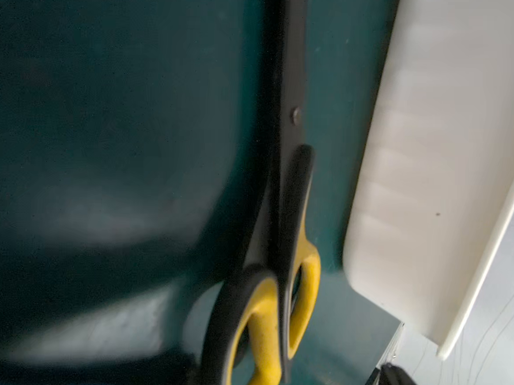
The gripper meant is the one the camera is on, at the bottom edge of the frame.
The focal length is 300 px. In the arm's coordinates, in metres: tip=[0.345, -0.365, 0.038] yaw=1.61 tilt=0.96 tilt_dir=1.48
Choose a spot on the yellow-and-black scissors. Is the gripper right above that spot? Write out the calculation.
Yellow-and-black scissors: pixel (268, 294)
Going straight down, the gripper lands at: (276, 369)
Error right in the picture ≈ 0.000 m
Error up in the picture ≈ 0.032 m
Picture right, in the arm's axes = (cos(yaw), sin(yaw)) = (cos(1.61), sin(1.61)) = (-0.039, 0.999)
Picture up, in the arm's axes = (-sin(yaw), cos(yaw)) = (-0.999, -0.039)
Move = error right · picture right + error up · picture up = 0.000 · (-0.039, 0.999) + 0.032 · (-0.999, -0.039) = (-0.032, -0.001) m
Target = tip + move = (0.345, -0.365) + (-0.032, -0.001) = (0.313, -0.366) m
Distance to move = √((-0.032)² + (-0.001)²) = 0.032 m
Lined up (within 0.02 m)? 0.032 ≥ 0.02, so no
